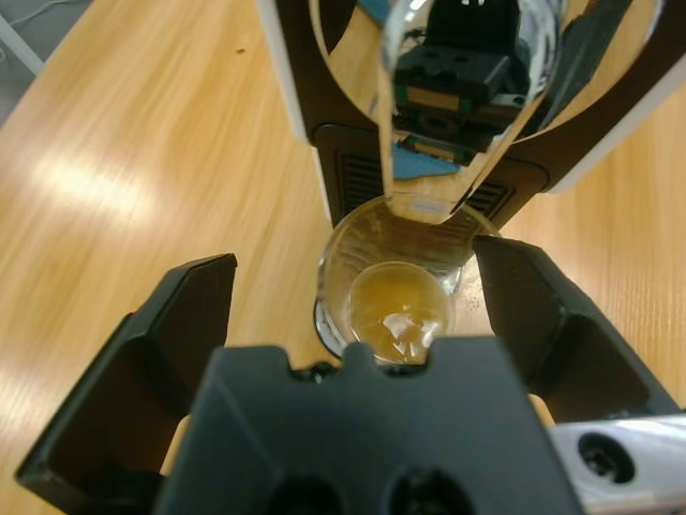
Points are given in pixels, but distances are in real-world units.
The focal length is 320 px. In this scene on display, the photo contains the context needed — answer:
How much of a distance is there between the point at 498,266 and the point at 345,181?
7.5 centimetres

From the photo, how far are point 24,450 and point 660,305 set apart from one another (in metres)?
0.437

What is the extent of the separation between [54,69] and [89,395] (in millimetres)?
391

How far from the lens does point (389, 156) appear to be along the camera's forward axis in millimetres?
74

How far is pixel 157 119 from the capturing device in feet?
0.881

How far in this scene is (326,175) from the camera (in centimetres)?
14.3

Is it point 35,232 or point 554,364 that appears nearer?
point 554,364

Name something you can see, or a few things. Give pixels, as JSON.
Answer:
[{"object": "glass", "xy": [391, 298]}]

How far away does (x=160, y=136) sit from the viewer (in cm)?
26.3

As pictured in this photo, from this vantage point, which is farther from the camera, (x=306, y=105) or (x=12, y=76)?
(x=12, y=76)

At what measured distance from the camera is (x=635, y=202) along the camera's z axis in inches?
9.51

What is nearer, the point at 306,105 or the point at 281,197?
the point at 306,105

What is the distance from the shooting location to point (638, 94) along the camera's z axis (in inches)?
2.96

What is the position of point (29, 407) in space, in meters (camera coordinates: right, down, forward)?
(-0.211, 0.085, 0.203)

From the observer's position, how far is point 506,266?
9.9cm

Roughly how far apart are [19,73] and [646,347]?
2179 mm

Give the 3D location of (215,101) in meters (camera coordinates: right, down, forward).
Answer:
(-0.115, -0.152, 0.273)

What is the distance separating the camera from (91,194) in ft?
0.814
